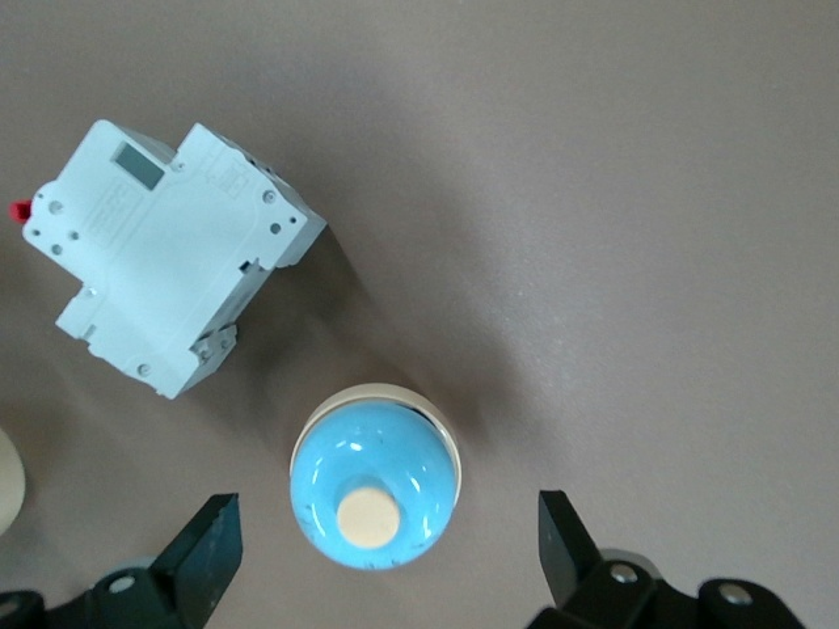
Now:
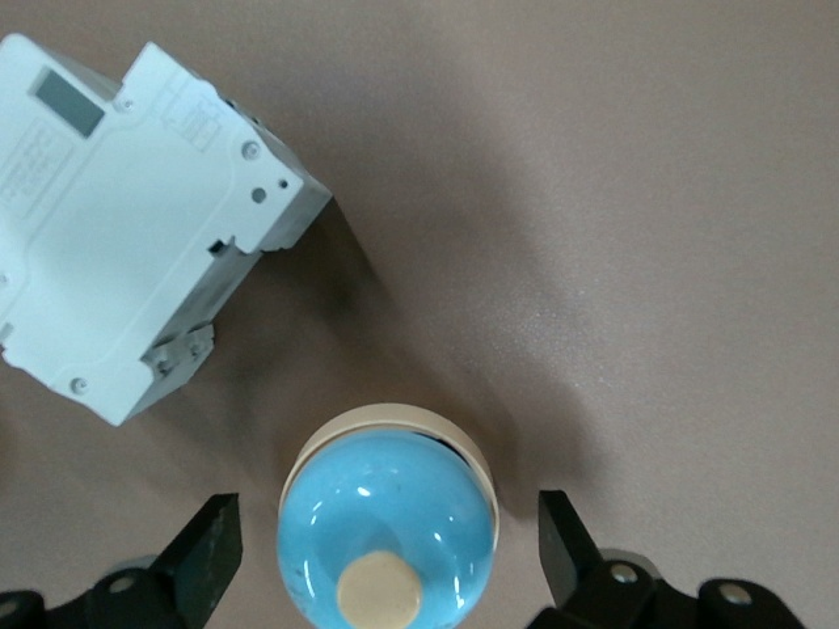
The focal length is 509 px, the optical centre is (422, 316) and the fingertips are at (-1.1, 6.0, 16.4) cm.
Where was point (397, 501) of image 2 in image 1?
[381, 453]
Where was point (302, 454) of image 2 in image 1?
[308, 422]
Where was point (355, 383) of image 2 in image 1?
[348, 367]
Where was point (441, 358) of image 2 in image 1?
[413, 346]
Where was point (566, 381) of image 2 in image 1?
[513, 362]
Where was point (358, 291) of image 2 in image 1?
[348, 296]
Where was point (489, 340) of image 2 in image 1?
[450, 332]
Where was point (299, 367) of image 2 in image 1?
[303, 356]
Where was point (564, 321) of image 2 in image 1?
[508, 316]
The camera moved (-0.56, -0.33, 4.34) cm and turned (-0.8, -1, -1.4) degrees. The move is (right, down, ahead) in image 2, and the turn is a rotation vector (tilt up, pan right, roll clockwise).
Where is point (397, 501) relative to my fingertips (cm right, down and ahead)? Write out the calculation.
Same point in image 1: (381, 453)
Lens distortion: small
With the camera's turn undone = (381, 453) rotated by (0.8, 1, 1.4) degrees = (387, 444)
Shift in y = 444 - 501 = -57 px
Pixels from centre = 444 - 316 = 128 px
Depth = (focal length · move down - pixels from centre · move ahead) / shift = (509 · (-0.33) - 128 · 4.34) / (-57) = (-167.97 - 555.52) / (-57) = -723.49 / (-57) = 12.7 cm
Right of the camera = (x - centre x) · depth / focal length = (397 - 422) · 12.7 / 509 = -0.6 cm
Down from the camera = (y - centre y) · depth / focal length = (501 - 316) · 12.7 / 509 = 4.6 cm
From the fingertips = (right, down, depth) - fingertips = (-0.6, 4.6, 12.7) - (-1.1, 6.0, 16.4) = (0.5, -1.4, -3.7) cm
Between the fingers? maybe
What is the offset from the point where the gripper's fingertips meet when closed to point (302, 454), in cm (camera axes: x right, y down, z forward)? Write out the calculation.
Same point in image 1: (308, 422)
Lens distortion: small
With the camera's turn undone = (308, 422) rotated by (0.8, 1, 1.4) degrees = (315, 412)
Shift in y = 412 - 454 = -42 px
Pixels from centre = 412 - 316 = 96 px
Depth = (focal length · move down - pixels from centre · move ahead) / shift = (509 · (-0.33) - 96 · 4.34) / (-42) = (-167.97 - 416.64) / (-42) = -584.61 / (-42) = 13.9 cm
Right of the camera = (x - centre x) · depth / focal length = (302 - 422) · 13.9 / 509 = -3.3 cm
Down from the camera = (y - centre y) · depth / focal length = (454 - 316) · 13.9 / 509 = 3.8 cm
From the fingertips = (right, down, depth) - fingertips = (-3.3, 3.8, 13.9) - (-1.1, 6.0, 16.4) = (-2.2, -2.2, -2.5) cm
Between the fingers? no
